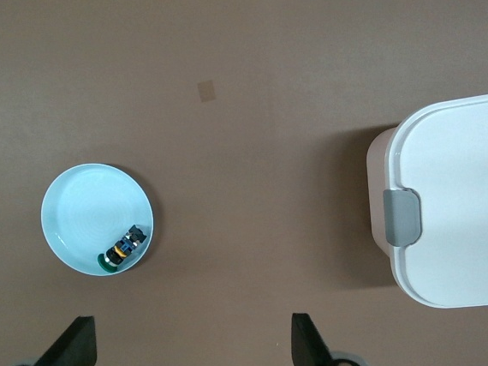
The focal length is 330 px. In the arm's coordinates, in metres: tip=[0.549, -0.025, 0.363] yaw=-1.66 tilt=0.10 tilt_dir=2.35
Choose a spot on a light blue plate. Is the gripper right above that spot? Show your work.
Light blue plate: at (81, 213)
Going straight down, the gripper lands at: (225, 195)
Gap right in the image ~ -0.237 m
Gap up in the image ~ -0.029 m
Image right, in the arm's axes = (cos(yaw), sin(yaw)) = (cos(-1.66), sin(-1.66)) = (-0.089, -0.996)
Image up, in the arm's axes = (-sin(yaw), cos(yaw)) = (0.996, -0.089)
Move = gap right * image right + gap up * image up = -0.237 * (-0.089, -0.996) + (-0.029) * (0.996, -0.089) = (-0.008, 0.239) m
New position = tip + move = (0.549, -0.025) + (-0.008, 0.239) = (0.541, 0.214) m
Distance to move = sqrt((-0.008)**2 + 0.239**2) = 0.239 m
Lined up (within 0.02 m)? 0.239 >= 0.02, so no
